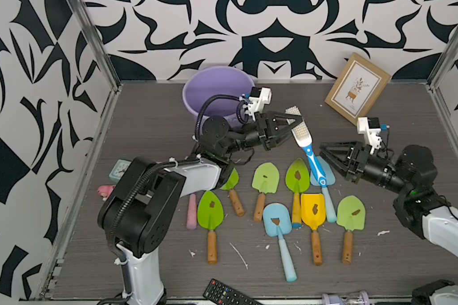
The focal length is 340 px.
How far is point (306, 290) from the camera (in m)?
0.804
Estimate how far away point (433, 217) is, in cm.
59.6
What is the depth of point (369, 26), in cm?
109.7
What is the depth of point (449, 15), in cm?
105.6
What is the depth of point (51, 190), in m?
0.914
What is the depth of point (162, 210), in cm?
50.2
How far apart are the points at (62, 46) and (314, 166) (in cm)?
77.7
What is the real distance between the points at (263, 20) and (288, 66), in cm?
21.2
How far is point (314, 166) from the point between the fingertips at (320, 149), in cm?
4.1
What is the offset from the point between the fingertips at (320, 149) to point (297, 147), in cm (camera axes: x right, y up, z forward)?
-5.1, 0.4, 0.6
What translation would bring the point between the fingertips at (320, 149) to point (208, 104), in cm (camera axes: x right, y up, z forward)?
-24.1, 9.8, -5.4
